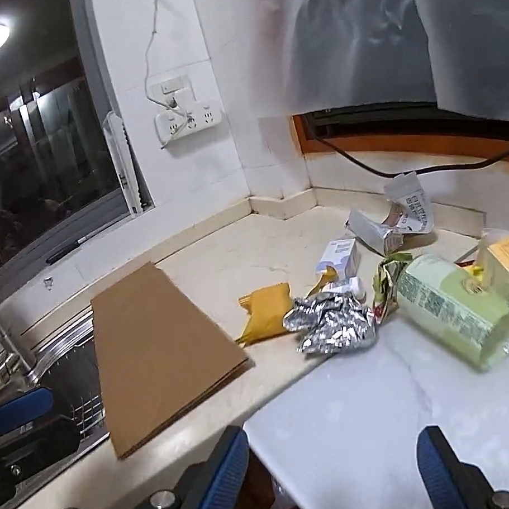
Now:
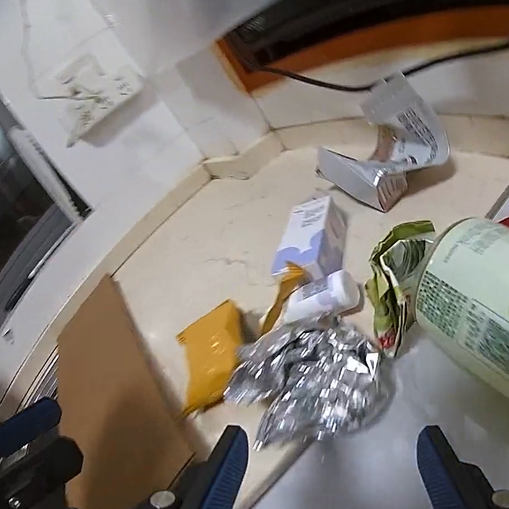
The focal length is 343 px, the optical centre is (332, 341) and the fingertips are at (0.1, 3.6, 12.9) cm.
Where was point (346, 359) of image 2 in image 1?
[356, 314]
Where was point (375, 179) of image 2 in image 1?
[384, 234]
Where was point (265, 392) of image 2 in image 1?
[308, 324]
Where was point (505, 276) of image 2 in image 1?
[440, 274]
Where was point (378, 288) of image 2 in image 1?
[380, 278]
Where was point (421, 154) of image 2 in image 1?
[415, 226]
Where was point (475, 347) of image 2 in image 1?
[423, 305]
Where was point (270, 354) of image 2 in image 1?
[317, 302]
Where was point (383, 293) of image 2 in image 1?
[382, 280]
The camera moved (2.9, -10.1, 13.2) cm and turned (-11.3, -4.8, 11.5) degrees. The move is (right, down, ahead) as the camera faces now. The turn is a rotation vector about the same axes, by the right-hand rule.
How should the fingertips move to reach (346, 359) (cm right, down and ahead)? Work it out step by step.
Same point in image 1: (356, 314)
Lens distortion: small
Without the rotation = (356, 314) rotated by (11.3, 4.8, -11.5) degrees = (373, 236)
Disparity in y = 236 − 359 = -123 px
Pixels from centre = 236 − 341 = -105 px
Depth = (focal length × move down − pixels from centre × move ahead) ÷ disparity = (343 × (-10.1) − (-105) × 13.2) ÷ (-123) = (-3464.3 − (-1386)) ÷ (-123) = -2078.3 ÷ (-123) = 16.9 cm
Right of the camera = (x − centre x) × depth ÷ focal length = (346 − 332) × 16.9 ÷ 343 = 0.7 cm
Down from the camera = (y − centre y) × depth ÷ focal length = (359 − 341) × 16.9 ÷ 343 = 0.9 cm
From the fingertips = (right, down, depth) − fingertips = (0.7, 0.9, 16.9) − (0.1, 3.6, 12.9) = (0.6, -2.7, 4.0) cm
Is that point where the fingertips would close? no
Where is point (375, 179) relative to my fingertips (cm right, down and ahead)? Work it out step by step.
Same point in image 1: (384, 234)
Lens distortion: too large to triangulate
Depth ≈ 23.7 cm
Right of the camera ≈ 3.3 cm
Down from the camera ≈ -12.3 cm
From the fingertips = (right, down, depth) − fingertips = (3.3, -12.3, 23.7) − (0.1, 3.6, 12.9) = (3.2, -15.9, 10.8) cm
Is that point where the fingertips would close? no
